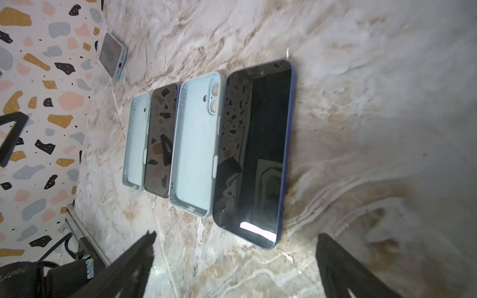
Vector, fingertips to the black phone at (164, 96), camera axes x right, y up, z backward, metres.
(-0.101, 0.119, -0.148)
